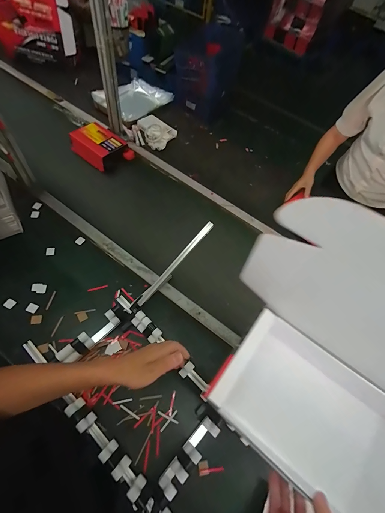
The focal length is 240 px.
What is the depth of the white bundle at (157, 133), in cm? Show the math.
Edge pixels: (138, 120), (165, 147)
True size ≈ 18.3 cm
Size in the image = √((165 − 138)² + (147 − 120)²) = 38 px
Distance from the camera = focal length × true size ÷ size in the image = 240 × 18.3 ÷ 38 = 115.6 cm
